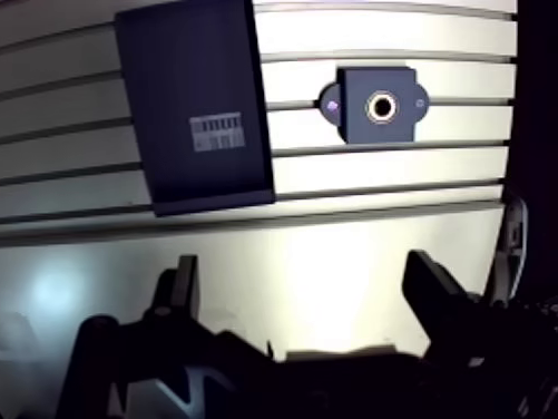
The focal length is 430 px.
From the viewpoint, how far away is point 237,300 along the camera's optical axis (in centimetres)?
50.6

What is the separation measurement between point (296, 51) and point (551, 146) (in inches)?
63.72

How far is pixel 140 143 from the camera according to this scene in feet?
1.324

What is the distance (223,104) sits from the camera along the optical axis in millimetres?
406

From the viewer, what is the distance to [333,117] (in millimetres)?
421

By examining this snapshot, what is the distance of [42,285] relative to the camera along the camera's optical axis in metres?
0.470

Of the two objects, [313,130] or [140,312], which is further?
[140,312]

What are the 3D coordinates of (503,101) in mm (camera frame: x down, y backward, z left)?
(-125, -445, -269)

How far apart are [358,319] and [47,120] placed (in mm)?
444

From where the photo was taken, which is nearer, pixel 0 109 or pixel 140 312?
pixel 0 109

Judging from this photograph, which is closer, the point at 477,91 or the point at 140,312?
the point at 477,91

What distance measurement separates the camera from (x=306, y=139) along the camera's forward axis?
438 mm

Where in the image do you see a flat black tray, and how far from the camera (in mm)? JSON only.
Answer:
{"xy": [192, 105], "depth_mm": 404}

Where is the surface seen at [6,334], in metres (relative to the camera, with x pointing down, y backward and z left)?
(0.182, -0.501, 0.385)

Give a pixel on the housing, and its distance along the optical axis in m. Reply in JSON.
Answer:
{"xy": [379, 105], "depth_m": 0.409}

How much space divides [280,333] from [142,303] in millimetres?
180

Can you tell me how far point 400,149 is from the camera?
1.491ft

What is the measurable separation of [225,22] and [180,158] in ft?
0.473

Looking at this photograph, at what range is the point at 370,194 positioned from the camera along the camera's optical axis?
47.5 cm
